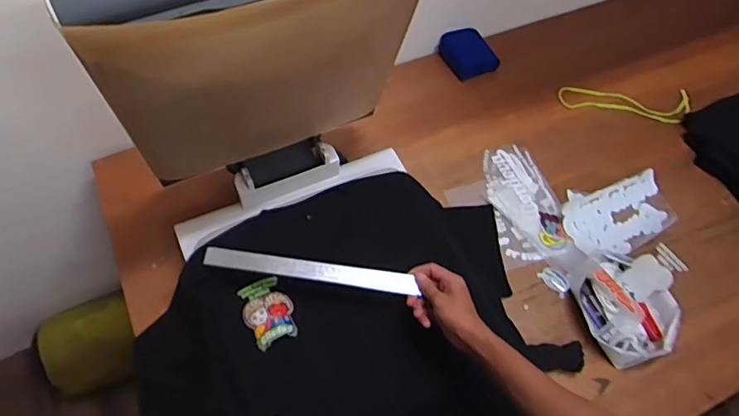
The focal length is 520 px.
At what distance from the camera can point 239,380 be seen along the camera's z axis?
2.484 ft

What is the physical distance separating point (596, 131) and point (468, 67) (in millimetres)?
330

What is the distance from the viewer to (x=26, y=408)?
1501 millimetres

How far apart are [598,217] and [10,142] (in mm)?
1402

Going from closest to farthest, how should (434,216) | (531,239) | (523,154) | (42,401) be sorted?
(434,216), (531,239), (523,154), (42,401)

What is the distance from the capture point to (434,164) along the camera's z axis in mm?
1117

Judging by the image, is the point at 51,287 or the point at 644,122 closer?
the point at 644,122

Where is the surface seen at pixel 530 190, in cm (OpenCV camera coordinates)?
(33.4, -3.7, 108.0)

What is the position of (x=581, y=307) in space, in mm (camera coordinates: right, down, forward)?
(387, 183, 953)

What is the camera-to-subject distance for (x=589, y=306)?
950 millimetres

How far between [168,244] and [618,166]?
37.76 inches

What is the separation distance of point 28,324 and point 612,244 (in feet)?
5.22

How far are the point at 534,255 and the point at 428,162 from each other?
11.50 inches

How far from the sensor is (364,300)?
2.588ft

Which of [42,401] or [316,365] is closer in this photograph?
[316,365]

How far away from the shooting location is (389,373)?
0.78 metres

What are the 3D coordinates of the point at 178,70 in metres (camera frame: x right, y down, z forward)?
(-0.229, -0.164, 0.624)

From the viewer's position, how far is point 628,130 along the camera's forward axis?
47.41 inches

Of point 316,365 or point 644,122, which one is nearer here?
point 316,365

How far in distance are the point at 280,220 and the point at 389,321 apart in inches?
9.22

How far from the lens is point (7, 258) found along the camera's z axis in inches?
56.78

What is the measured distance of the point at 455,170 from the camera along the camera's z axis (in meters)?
1.11

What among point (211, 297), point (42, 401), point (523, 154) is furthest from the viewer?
point (42, 401)
